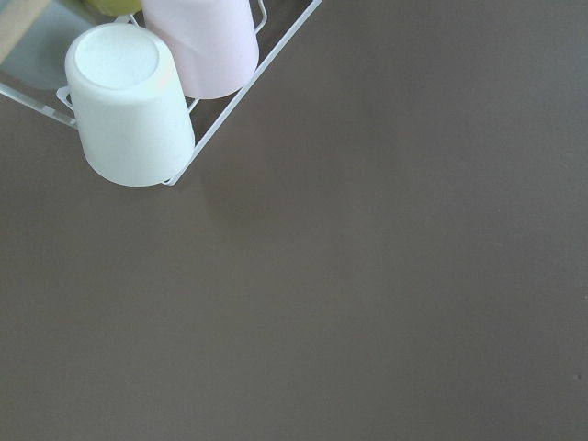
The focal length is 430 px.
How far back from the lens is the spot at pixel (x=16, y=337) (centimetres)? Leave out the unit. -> 38.8
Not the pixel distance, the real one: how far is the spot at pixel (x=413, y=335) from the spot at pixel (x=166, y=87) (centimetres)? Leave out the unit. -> 28.7
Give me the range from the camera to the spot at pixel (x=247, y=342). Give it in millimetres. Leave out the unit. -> 383
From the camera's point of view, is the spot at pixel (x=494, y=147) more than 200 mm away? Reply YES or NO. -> YES
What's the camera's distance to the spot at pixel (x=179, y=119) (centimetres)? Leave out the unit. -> 26.5
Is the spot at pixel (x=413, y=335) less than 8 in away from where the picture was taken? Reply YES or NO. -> NO
